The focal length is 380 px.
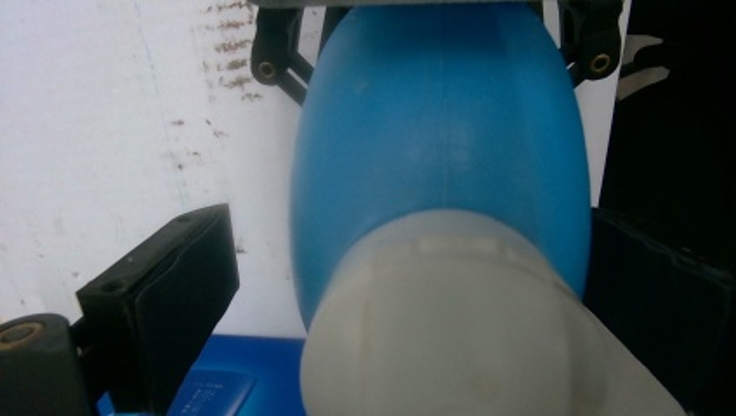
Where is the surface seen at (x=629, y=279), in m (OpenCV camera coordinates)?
(0.053, 0.014, 0.076)

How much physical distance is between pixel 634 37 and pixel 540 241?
460mm

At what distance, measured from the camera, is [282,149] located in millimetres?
262

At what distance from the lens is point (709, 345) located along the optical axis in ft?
0.201

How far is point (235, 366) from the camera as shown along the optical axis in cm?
28.4

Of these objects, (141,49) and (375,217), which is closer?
(375,217)

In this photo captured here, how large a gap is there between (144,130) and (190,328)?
243mm

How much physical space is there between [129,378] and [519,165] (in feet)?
0.261

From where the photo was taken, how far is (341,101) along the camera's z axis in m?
0.077

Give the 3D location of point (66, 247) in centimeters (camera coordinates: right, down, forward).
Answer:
(-25.1, 3.2, 31.1)

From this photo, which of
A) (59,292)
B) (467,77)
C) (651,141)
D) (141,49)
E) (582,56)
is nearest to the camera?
(467,77)

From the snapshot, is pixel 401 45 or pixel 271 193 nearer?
pixel 401 45

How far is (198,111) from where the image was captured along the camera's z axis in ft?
0.854

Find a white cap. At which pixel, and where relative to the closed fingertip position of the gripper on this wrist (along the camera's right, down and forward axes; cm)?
(452, 338), offset (0.2, 1.1, -6.1)

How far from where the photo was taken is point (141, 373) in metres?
0.064

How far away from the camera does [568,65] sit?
0.360ft

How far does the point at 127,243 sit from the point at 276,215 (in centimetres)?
13.1

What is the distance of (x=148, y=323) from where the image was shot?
64mm
